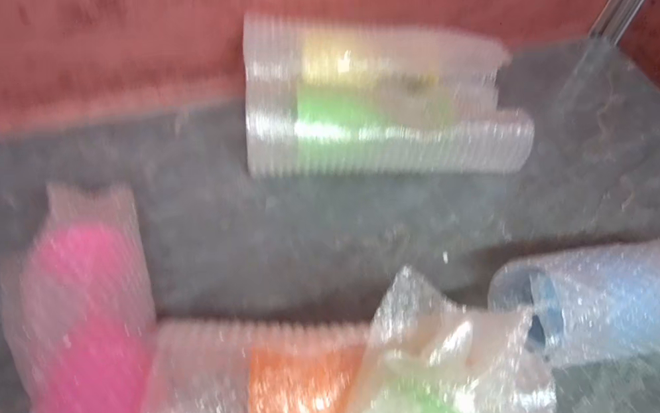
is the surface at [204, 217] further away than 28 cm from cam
Yes
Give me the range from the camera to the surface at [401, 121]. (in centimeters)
46.8 cm
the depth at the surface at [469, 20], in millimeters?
676 mm
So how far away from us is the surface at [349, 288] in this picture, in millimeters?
435 mm
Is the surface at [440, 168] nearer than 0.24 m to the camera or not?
No
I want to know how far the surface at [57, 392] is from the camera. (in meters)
0.281 m
